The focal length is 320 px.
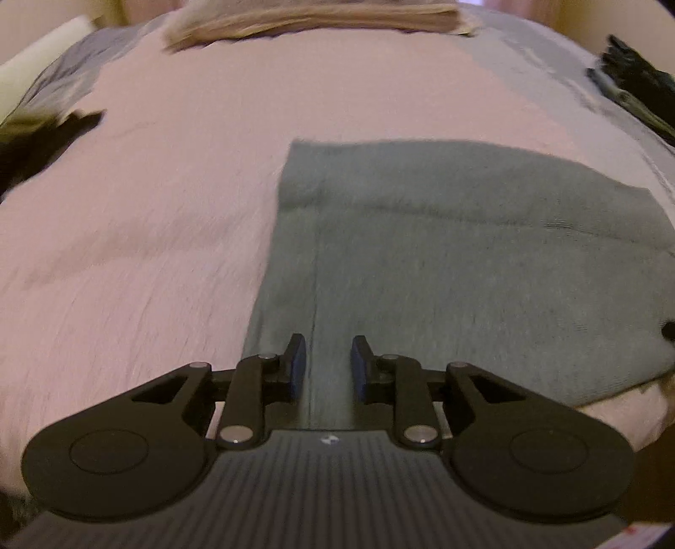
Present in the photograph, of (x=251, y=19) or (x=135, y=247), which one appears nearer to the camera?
(x=135, y=247)

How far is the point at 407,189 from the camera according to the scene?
0.680 feet

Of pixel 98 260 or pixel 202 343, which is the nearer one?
pixel 202 343

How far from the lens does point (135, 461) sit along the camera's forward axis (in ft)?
0.15

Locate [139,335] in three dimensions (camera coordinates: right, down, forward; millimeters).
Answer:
(-132, 44, 188)

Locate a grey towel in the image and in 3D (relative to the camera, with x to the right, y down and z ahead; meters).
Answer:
(463, 262), at (0.080, -0.005, 0.176)

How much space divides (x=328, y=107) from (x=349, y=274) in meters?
0.27

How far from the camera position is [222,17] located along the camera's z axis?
1.703 feet

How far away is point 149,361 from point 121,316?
50 mm

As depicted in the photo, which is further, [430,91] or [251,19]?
[251,19]

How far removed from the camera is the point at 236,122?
345 mm

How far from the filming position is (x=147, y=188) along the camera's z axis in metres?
0.28

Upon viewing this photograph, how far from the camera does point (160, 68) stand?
0.52 m

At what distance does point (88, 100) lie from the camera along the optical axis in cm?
48.9

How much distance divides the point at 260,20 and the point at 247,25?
33mm

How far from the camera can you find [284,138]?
31.8cm

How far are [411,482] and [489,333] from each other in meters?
0.13

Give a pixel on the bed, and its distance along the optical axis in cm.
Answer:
(168, 211), 25.8 cm

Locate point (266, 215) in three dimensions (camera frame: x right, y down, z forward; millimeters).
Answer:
(-50, -45, 247)
